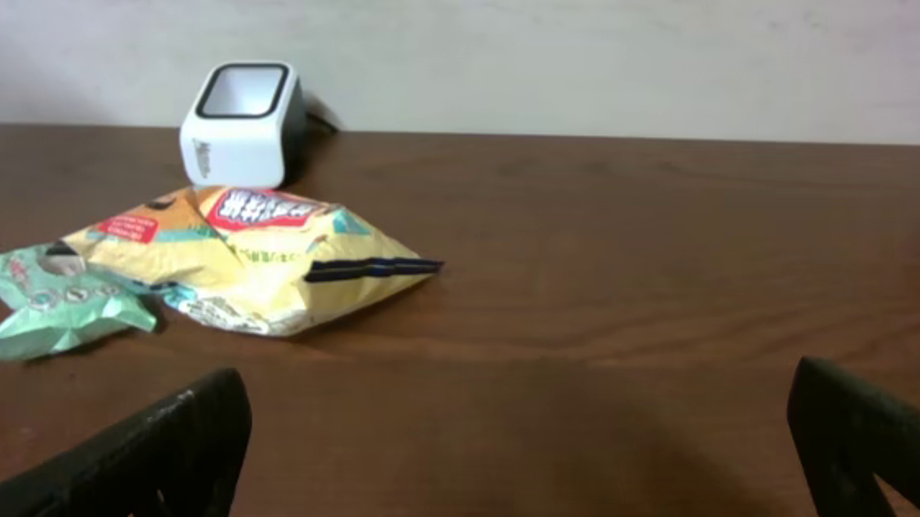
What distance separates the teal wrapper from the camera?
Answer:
0.31 m
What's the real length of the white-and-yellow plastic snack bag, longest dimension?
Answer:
0.22 m
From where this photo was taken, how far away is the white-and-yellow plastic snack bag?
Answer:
0.33 m
